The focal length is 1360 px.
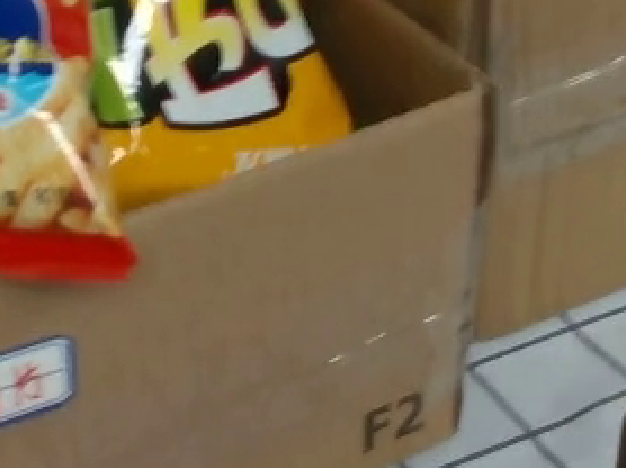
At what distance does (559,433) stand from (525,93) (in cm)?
13.1

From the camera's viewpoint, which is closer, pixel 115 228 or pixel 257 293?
pixel 115 228

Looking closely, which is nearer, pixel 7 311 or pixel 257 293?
pixel 7 311

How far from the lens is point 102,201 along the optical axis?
0.345 m

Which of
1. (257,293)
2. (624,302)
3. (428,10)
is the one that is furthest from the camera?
(624,302)

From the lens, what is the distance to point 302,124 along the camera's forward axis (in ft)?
1.398

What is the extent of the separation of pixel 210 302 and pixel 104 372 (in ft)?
0.120

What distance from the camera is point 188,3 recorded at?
413 millimetres

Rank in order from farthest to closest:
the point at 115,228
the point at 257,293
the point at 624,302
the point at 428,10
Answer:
the point at 624,302, the point at 428,10, the point at 257,293, the point at 115,228

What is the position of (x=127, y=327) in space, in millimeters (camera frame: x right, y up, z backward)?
(-53, -27, -385)

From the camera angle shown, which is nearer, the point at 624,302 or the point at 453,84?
the point at 453,84

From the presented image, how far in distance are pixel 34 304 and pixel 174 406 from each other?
0.069 meters

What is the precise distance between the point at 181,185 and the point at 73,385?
68mm

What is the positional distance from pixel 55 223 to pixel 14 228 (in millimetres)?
12

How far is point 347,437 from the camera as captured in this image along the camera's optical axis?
1.562 ft

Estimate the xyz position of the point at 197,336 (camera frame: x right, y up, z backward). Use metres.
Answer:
(-0.034, -0.030, -0.402)

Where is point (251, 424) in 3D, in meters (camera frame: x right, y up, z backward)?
(-0.020, -0.061, -0.441)

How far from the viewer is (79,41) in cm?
35.3

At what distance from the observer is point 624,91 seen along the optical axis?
1.629ft

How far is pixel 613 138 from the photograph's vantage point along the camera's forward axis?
0.510 meters

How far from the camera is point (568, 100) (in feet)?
1.589

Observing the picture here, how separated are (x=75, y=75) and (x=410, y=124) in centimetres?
10.6

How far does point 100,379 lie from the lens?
0.390 metres
